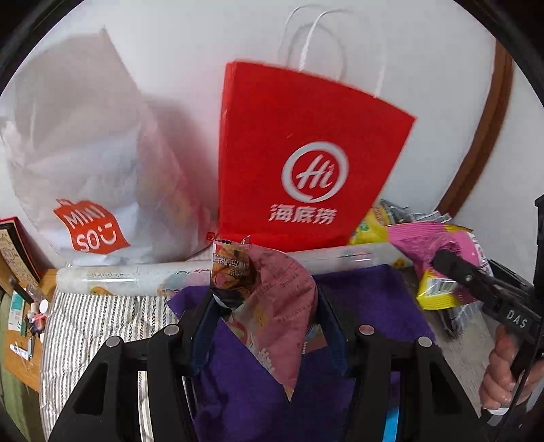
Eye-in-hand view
Operator: What's the z-distance of the point at (x=215, y=119) from the camera?
Robot: The depth is 0.263m.
Operator: The point at (x=235, y=215) is how far from the camera?
Robot: It's roughly 0.272m from the lens.
Operator: Camera-to-point at (x=151, y=186) range?
Robot: 0.190m, roughly.
Operator: Can you tell me which is farther away, the point at (x=261, y=159) or the point at (x=407, y=146)?
Robot: The farther one is the point at (x=407, y=146).
